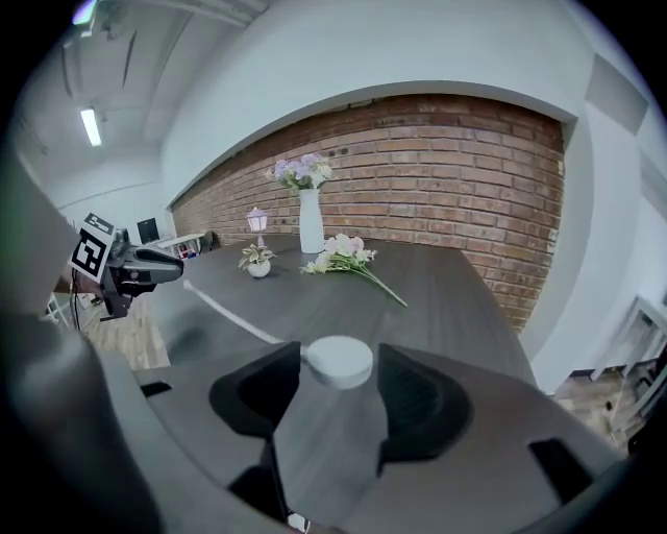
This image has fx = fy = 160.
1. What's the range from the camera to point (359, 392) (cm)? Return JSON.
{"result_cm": 13.8}
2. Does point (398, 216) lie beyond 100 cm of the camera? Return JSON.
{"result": false}
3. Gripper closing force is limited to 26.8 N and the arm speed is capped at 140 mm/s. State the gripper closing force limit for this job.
The gripper closing force is limited to 26.8 N.
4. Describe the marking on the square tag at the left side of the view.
A black and white fiducial-style pattern
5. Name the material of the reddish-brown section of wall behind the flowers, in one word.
Brick
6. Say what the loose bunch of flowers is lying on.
The loose bunch of flowers is lying on the dark table.
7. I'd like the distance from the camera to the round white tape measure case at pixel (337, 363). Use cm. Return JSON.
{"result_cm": 9.6}
